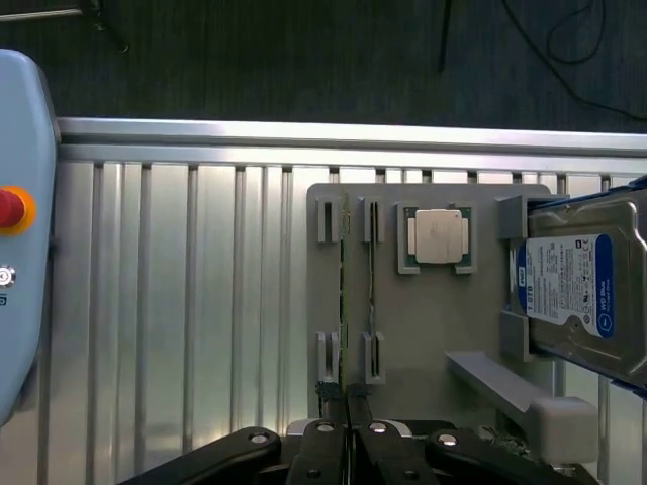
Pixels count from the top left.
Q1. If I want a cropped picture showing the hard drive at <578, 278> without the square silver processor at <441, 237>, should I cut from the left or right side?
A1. left

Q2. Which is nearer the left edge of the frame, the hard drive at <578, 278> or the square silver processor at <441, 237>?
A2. the square silver processor

